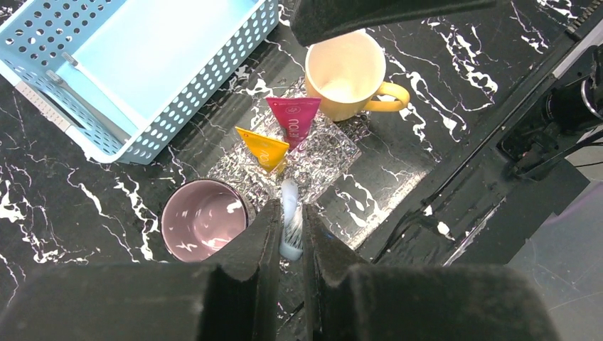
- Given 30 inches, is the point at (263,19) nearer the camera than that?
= Yep.
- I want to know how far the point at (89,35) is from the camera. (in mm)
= 424
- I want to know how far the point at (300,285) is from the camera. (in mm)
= 383
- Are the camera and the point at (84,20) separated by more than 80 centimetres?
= Nope.
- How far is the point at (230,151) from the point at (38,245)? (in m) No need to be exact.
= 0.27
